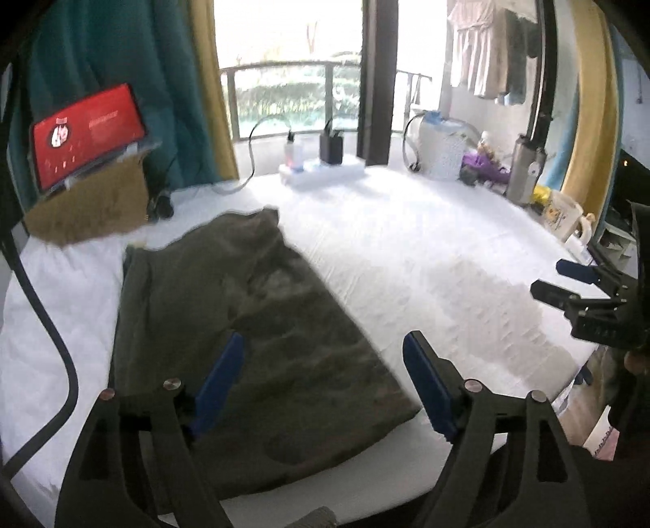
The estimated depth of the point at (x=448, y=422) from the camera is 61 millimetres.
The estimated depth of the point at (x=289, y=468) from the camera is 122 millimetres.
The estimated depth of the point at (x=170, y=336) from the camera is 192 millimetres.
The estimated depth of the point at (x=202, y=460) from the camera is 117 millimetres.
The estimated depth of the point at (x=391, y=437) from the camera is 156 millimetres.
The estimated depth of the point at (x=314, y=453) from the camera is 132 millimetres.
